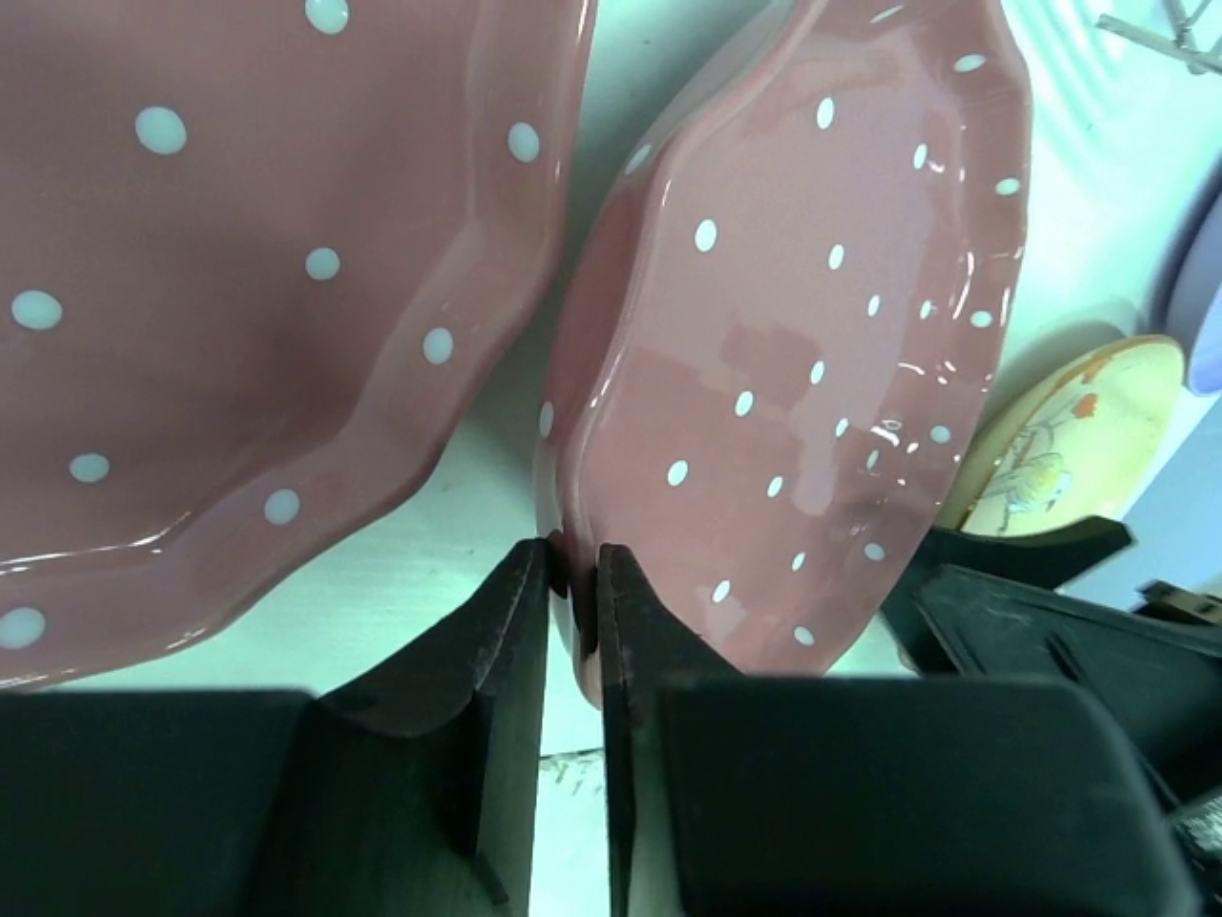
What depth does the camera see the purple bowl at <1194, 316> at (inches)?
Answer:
13.8
